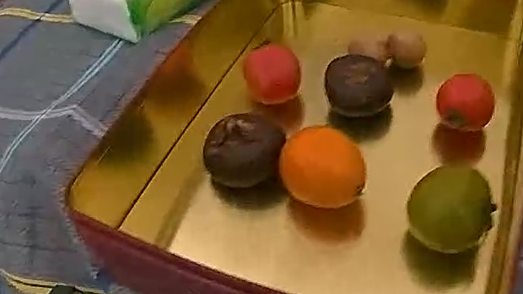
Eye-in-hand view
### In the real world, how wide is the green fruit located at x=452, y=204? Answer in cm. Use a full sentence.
The width across the green fruit located at x=452, y=204 works out to 3.7 cm.

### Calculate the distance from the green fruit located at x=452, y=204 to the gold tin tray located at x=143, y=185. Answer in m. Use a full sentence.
The straight-line distance between the green fruit located at x=452, y=204 and the gold tin tray located at x=143, y=185 is 0.151 m.

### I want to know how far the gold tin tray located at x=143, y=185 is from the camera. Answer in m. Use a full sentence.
The camera sees the gold tin tray located at x=143, y=185 at a depth of 0.254 m.

